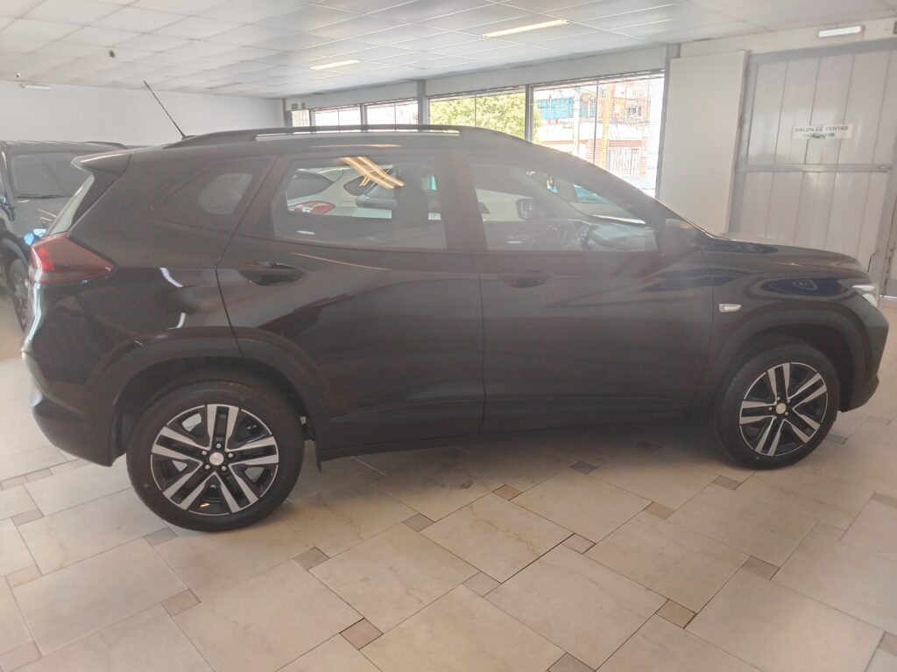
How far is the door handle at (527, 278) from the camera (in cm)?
252.2
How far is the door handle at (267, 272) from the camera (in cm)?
231.6
